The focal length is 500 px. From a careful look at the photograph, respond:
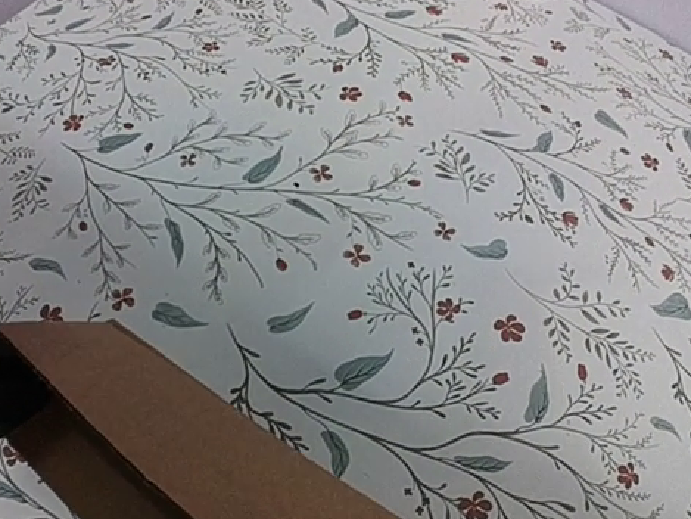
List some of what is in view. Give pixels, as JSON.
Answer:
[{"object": "box", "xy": [202, 450]}]

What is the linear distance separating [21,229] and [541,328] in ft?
1.063

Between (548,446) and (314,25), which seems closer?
(548,446)

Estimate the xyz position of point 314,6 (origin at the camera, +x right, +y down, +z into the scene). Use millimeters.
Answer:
(-25, -227, 413)

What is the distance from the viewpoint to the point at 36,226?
0.281m

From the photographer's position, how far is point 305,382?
0.241m

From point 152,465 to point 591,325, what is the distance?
9.68 inches

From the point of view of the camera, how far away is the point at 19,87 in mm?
354

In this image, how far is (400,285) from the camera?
10.69 inches

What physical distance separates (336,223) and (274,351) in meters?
0.085

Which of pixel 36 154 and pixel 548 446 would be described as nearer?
pixel 548 446

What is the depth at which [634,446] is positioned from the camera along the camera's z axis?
0.749 ft

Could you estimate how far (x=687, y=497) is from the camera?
21.3 centimetres

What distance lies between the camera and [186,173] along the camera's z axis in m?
0.306

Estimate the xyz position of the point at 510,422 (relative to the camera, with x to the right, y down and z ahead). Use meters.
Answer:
(0.084, 0.080, 0.234)

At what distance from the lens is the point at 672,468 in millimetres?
222

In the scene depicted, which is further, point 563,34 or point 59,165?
point 563,34

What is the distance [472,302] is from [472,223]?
0.175ft
